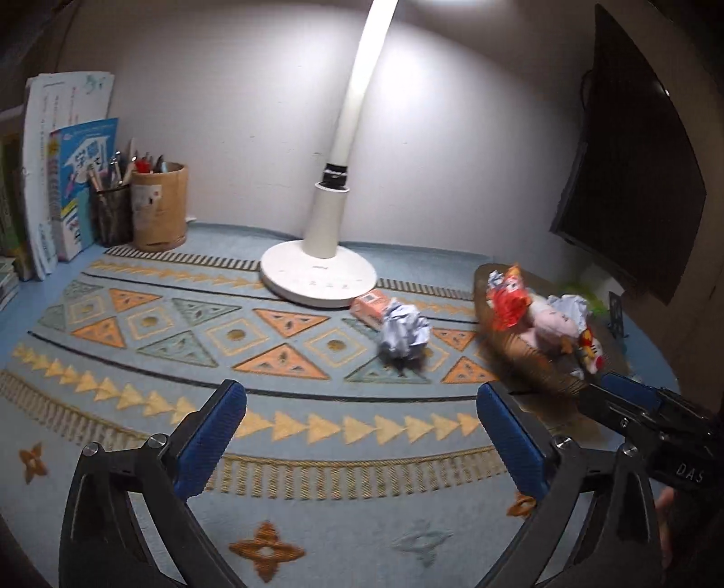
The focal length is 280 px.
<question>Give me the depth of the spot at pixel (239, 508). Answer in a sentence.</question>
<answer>The spot at pixel (239, 508) sits 12.7 centimetres from the camera.</answer>
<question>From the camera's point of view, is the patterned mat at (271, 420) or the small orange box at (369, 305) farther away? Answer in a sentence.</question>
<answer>When the small orange box at (369, 305) and the patterned mat at (271, 420) are compared by camera distance, the farther is the small orange box.</answer>
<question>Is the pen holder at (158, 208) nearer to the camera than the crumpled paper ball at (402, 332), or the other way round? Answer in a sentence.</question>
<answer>Of the pen holder at (158, 208) and the crumpled paper ball at (402, 332), the one nearer the lens is the crumpled paper ball.</answer>
